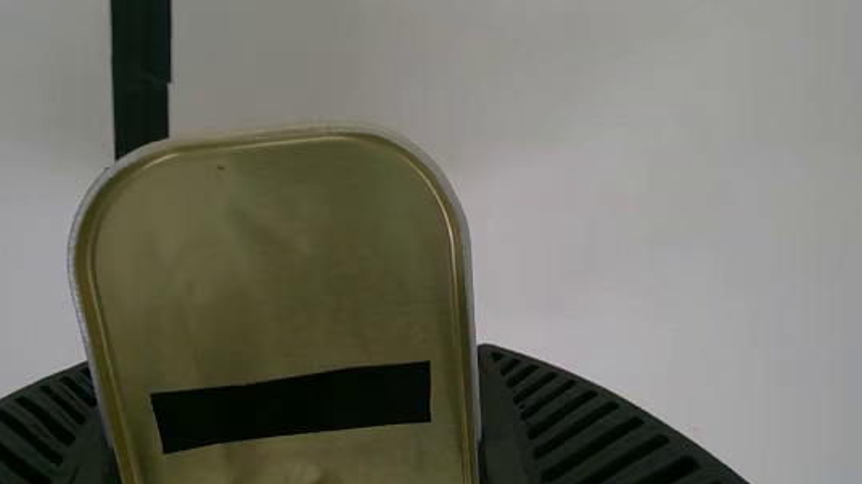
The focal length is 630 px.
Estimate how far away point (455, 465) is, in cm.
9.7
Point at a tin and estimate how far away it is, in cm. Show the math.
Pixel: (270, 282)
Edge pixels: (108, 433), (476, 411)
Span in pixels = √((476 − 108)² + (433 − 411)²) = 369 px
True span ≈ 5.4 cm
Depth = focal length × true span ÷ span in pixels = 630 × 5.4 ÷ 369 = 9.2 cm
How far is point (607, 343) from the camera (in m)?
0.23
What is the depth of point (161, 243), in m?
0.09
